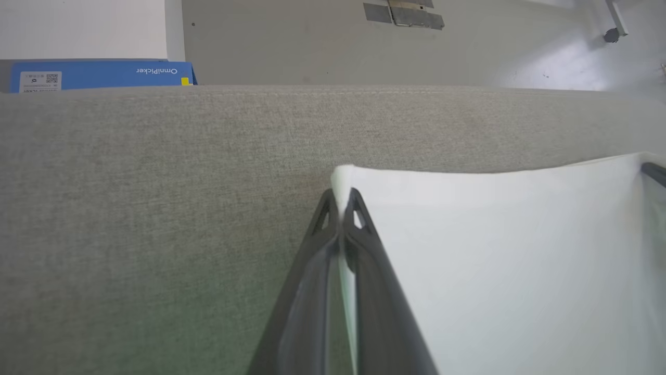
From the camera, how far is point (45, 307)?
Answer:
8.1 centimeters
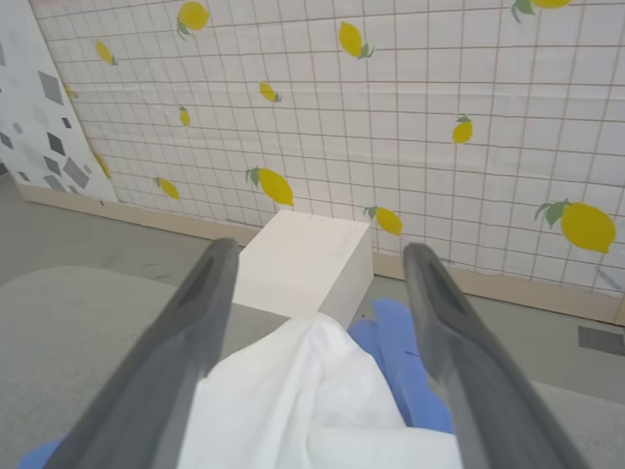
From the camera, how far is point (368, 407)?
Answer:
28.3 centimeters
